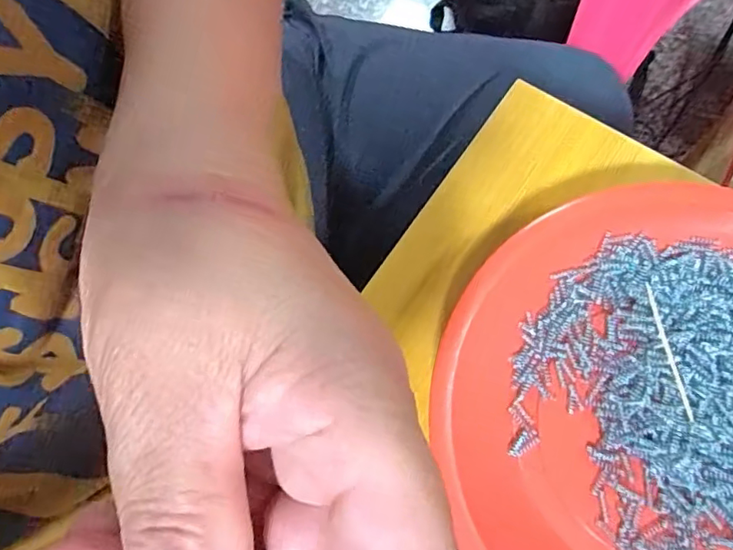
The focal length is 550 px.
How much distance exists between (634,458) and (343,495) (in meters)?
0.169

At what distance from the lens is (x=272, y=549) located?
4.50 inches

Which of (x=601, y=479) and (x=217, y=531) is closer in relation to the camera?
(x=217, y=531)

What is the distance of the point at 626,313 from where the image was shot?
0.238 metres

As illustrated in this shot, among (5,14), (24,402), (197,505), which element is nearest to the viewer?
(197,505)

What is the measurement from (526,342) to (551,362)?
13 millimetres

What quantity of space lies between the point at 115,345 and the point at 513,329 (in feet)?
0.576

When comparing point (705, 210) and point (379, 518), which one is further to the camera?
point (705, 210)

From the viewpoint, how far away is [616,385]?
23.2 cm

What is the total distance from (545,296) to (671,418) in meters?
0.069

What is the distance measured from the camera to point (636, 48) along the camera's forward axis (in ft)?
2.233

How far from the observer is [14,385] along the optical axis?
170 mm

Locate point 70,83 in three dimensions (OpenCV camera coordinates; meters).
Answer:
(-0.084, -0.054, 0.157)

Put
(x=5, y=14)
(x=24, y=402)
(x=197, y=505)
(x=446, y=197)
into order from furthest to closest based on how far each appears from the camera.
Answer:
(x=446, y=197)
(x=24, y=402)
(x=5, y=14)
(x=197, y=505)

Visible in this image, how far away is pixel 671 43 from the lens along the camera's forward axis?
3.011ft

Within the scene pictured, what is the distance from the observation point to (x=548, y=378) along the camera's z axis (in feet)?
0.781

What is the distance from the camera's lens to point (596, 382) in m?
0.234

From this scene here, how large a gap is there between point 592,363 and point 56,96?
219mm

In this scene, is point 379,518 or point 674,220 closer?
point 379,518

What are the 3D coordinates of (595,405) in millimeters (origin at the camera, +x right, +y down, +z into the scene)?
(96, 55, 232)

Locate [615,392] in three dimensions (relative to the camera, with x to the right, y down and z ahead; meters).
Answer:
(0.104, 0.049, 0.232)

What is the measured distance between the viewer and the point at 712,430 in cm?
22.0

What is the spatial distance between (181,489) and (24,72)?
0.389ft
